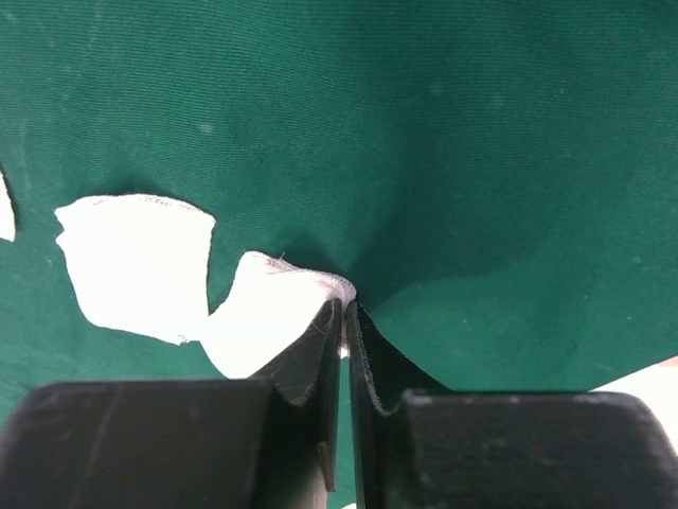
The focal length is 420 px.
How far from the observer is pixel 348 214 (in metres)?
0.13

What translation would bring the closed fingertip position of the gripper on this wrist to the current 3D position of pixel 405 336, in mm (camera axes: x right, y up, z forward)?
(24, -12, 14)

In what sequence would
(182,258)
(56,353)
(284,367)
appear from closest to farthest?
(284,367)
(182,258)
(56,353)

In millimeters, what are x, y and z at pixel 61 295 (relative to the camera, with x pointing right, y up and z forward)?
(-119, -14, 171)

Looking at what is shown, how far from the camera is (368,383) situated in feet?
0.26

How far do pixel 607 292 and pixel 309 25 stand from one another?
122 millimetres

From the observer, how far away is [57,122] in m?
0.12

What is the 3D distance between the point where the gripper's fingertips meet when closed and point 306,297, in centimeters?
1.4

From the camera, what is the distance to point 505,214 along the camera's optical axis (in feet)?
0.40

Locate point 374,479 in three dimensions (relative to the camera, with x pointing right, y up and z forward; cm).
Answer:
(0.4, -3.5, 6.7)

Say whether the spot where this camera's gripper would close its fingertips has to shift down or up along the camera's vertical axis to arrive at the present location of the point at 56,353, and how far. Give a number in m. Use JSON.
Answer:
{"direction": "down", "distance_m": 0.028}

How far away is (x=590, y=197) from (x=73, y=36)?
13.9cm

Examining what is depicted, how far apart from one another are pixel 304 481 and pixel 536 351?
0.12 metres

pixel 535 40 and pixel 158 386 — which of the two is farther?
pixel 535 40

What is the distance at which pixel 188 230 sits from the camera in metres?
0.14

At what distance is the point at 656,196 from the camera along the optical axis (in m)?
0.11

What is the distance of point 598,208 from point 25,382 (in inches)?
11.19

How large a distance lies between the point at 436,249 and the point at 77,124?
11.1 centimetres

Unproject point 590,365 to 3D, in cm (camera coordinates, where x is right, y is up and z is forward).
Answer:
(9.5, -4.1, 16.2)

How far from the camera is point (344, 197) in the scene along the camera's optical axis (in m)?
0.12

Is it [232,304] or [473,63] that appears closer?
[473,63]

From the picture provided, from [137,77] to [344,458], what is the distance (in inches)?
8.66

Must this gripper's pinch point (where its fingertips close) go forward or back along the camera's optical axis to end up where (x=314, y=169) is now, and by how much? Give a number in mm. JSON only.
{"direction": "back", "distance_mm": 34}

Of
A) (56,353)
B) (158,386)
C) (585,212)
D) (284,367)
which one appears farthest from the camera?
(56,353)

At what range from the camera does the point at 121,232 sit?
0.14m

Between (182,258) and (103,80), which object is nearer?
(103,80)

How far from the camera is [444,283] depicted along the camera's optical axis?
0.14 meters
